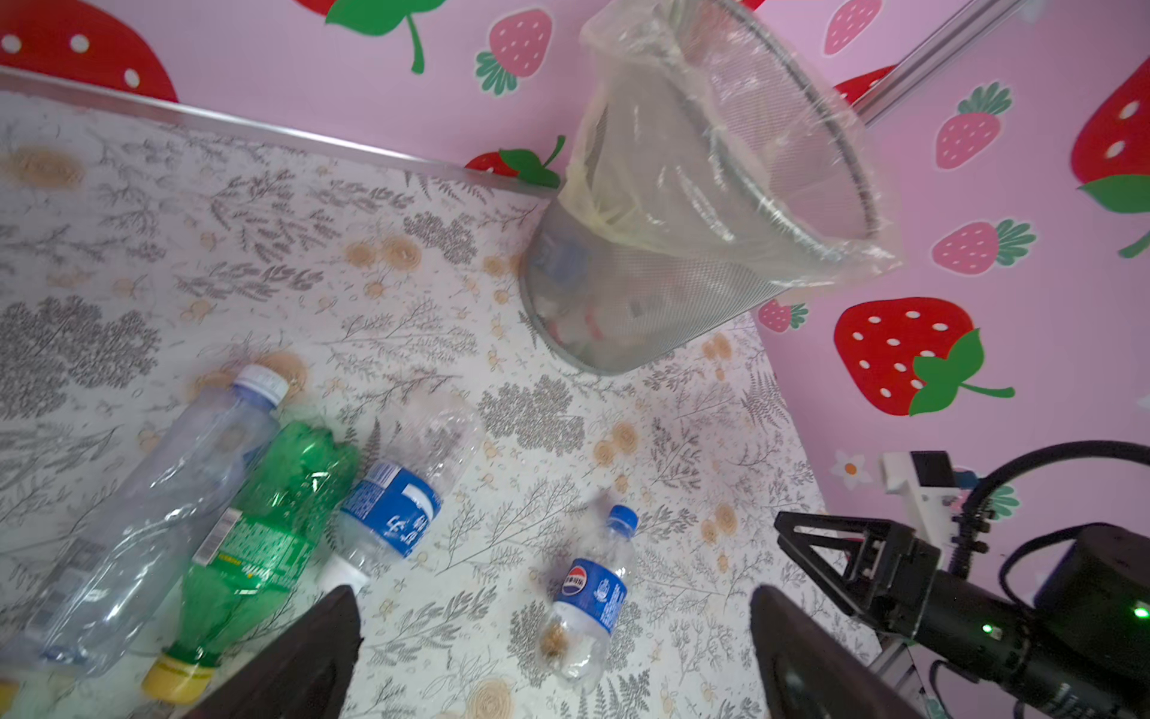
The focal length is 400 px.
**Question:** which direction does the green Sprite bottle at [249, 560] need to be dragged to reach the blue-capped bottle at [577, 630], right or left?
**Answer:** Right.

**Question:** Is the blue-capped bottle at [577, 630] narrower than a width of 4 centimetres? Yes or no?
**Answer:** No.

